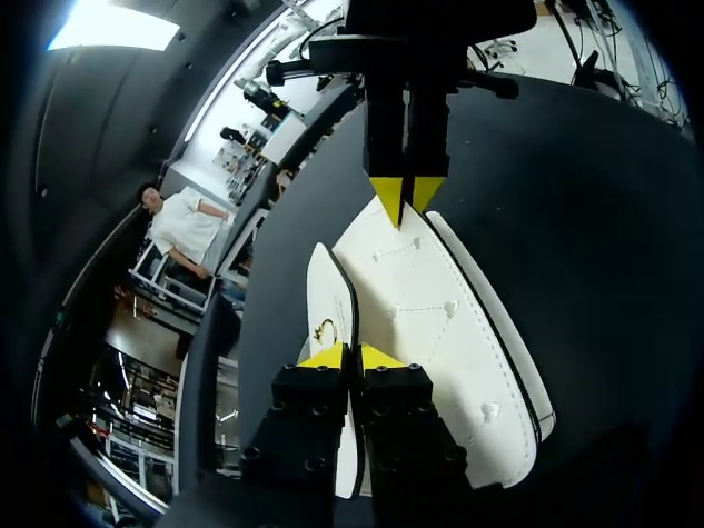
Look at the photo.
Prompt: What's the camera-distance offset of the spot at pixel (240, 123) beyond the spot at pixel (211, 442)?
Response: 364 centimeters

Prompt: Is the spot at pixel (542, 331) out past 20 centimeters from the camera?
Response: no

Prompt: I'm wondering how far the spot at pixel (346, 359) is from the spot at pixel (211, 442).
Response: 92 centimeters

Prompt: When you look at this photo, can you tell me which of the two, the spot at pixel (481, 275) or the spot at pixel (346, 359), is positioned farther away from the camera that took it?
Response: the spot at pixel (481, 275)

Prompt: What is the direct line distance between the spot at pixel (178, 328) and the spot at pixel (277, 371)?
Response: 271 centimeters

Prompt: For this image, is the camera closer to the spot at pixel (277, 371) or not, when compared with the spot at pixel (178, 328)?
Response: yes

